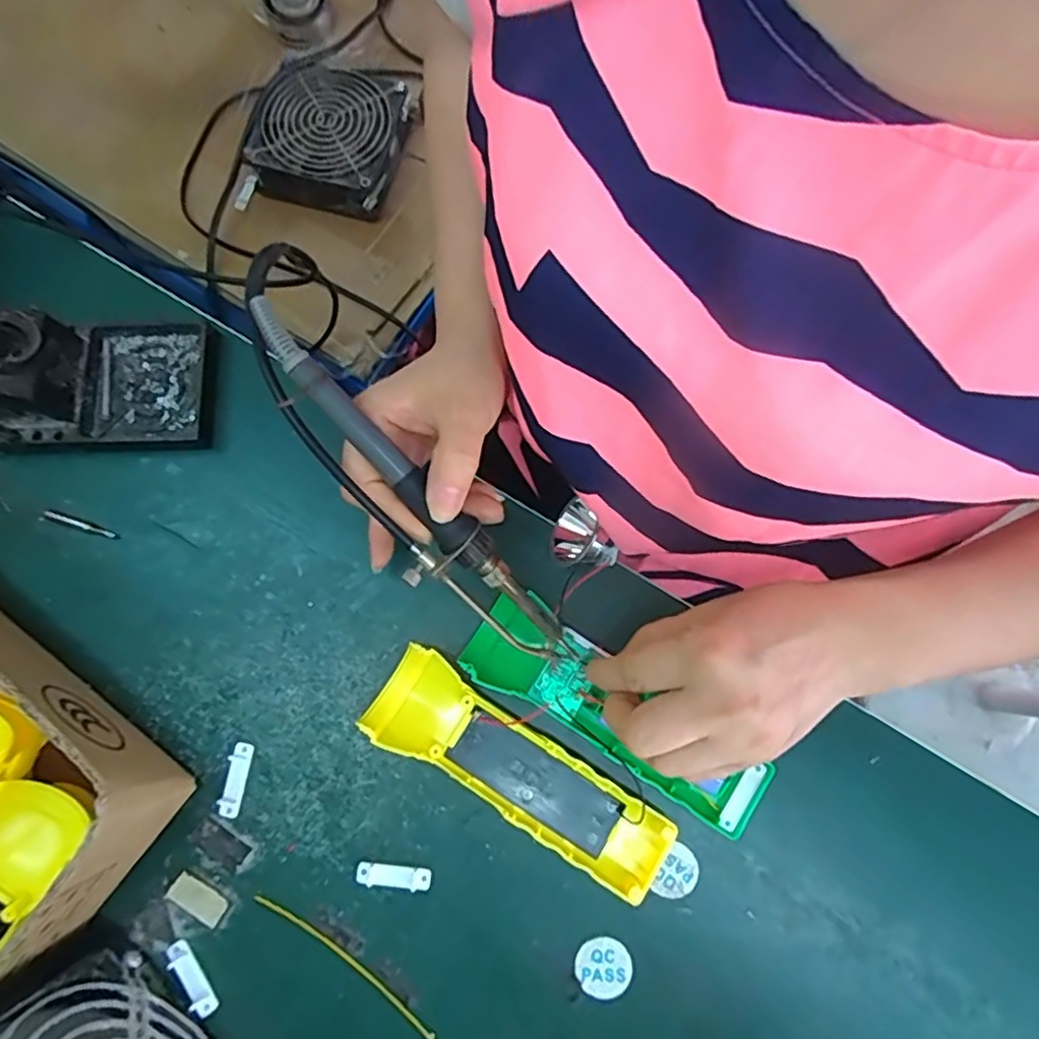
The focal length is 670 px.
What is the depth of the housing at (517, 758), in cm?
34.5
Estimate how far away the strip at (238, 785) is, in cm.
35.2
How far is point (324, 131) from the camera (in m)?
0.59
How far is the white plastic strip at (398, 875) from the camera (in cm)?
34.3
